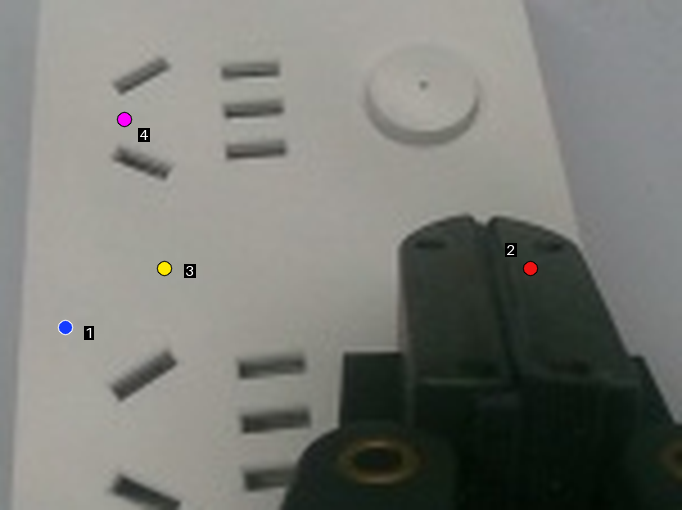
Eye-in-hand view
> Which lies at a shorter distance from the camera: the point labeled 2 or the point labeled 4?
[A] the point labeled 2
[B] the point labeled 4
A
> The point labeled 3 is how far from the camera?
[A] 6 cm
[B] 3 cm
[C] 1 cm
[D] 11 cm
D
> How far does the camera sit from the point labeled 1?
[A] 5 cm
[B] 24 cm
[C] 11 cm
C
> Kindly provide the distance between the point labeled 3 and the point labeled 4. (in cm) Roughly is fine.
2 cm
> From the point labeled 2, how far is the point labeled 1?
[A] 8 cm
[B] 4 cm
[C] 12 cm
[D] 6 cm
D
